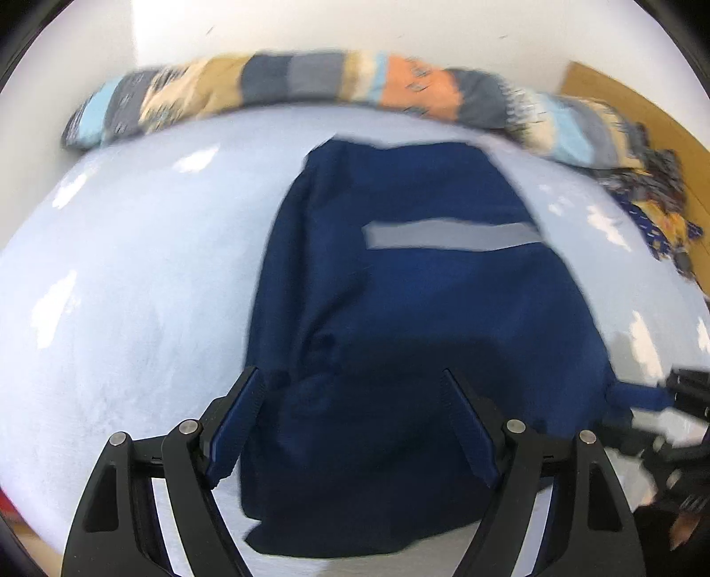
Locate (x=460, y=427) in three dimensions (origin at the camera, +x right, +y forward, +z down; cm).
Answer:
(3.9, 8.6, 4.8)

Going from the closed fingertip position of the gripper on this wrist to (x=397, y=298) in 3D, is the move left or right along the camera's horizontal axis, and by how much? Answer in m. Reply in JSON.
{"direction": "right", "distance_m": 0.028}

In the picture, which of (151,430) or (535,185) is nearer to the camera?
(151,430)

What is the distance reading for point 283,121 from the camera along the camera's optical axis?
42.5 centimetres

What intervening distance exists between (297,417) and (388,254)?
4.64 inches

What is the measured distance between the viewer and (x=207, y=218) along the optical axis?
0.245 meters

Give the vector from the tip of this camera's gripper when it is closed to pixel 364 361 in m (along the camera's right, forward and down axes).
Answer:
(0.006, 0.015, 0.001)

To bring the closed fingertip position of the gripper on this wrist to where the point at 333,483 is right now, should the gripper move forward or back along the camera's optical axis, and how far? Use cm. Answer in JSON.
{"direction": "back", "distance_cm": 2.1}

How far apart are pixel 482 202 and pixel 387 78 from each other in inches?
17.29

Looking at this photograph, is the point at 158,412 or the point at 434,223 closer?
the point at 158,412

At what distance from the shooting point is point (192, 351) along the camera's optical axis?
161mm

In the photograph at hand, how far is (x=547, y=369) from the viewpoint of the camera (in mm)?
135

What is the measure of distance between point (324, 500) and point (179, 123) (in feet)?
2.439

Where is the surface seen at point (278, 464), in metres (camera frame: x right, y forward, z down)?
(-0.038, 0.114, 0.085)

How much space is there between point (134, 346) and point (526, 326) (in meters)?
0.282

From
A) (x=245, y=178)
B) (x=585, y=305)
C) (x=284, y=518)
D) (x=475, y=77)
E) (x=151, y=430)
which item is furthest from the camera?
(x=475, y=77)

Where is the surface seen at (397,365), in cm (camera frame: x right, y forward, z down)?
(2.4, 14.6, 3.8)

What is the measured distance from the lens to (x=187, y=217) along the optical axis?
0.245 m

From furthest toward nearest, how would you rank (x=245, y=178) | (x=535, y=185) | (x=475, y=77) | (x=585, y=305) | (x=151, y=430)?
1. (x=475, y=77)
2. (x=535, y=185)
3. (x=245, y=178)
4. (x=585, y=305)
5. (x=151, y=430)

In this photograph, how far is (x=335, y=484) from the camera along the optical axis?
109 millimetres

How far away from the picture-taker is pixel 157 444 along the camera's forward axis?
61 millimetres

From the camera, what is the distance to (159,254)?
0.696 feet

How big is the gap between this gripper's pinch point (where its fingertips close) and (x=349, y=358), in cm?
1.6

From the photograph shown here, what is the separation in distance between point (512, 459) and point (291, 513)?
0.104 m

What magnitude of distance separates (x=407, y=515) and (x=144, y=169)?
0.547 meters

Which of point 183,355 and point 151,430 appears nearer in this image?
point 151,430

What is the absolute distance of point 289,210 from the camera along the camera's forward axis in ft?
0.679
